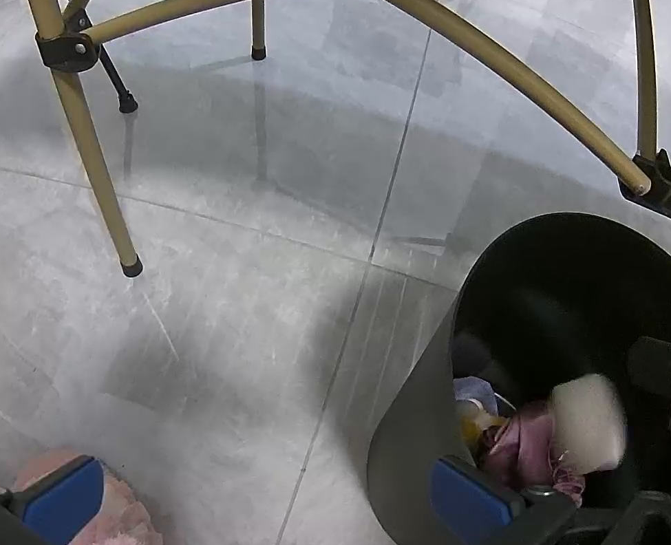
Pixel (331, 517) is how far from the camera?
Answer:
It's roughly 44.1 cm from the lens.
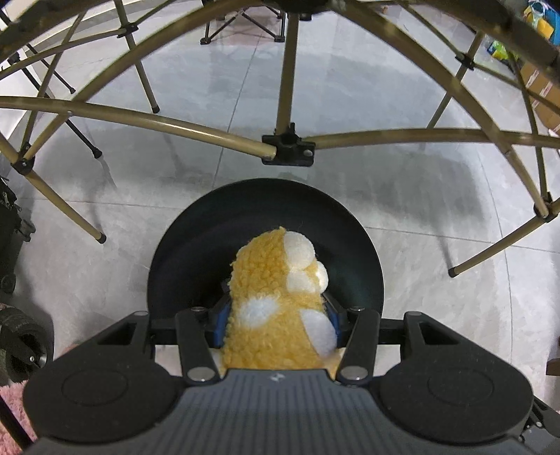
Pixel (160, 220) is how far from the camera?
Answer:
It's roughly 53.8 cm from the lens.
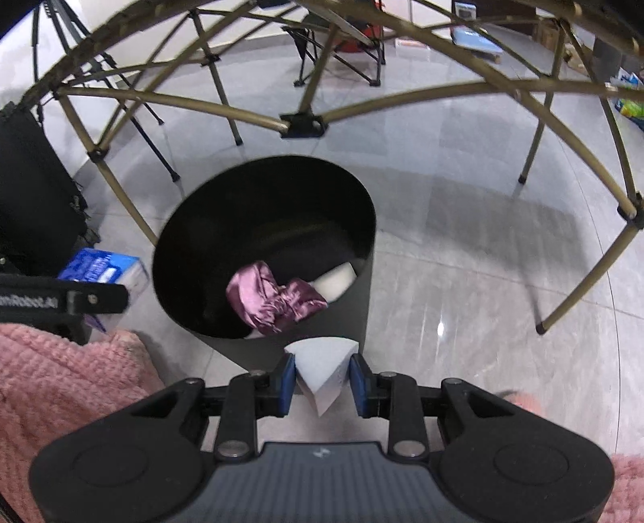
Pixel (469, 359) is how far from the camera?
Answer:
It's roughly 44.2 cm from the lens.
